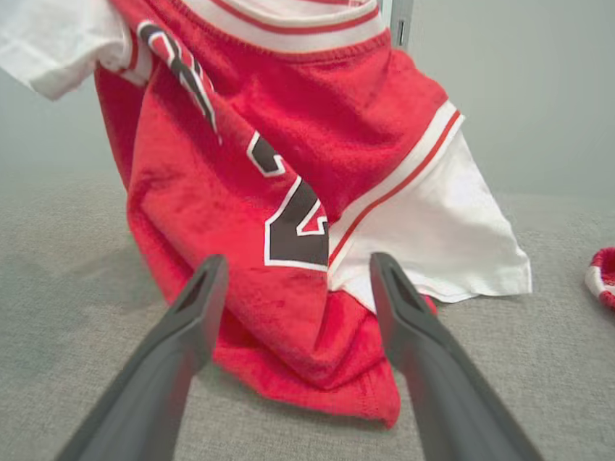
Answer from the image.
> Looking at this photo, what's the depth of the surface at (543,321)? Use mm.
229 millimeters or so.
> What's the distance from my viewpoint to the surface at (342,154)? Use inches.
About 8.1 inches.
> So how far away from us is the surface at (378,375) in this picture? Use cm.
I'd estimate 18.7 centimeters.
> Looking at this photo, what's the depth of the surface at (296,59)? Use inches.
Maybe 7.6 inches.
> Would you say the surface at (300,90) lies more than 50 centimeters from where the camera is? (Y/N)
N
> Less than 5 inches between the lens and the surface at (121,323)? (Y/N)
N
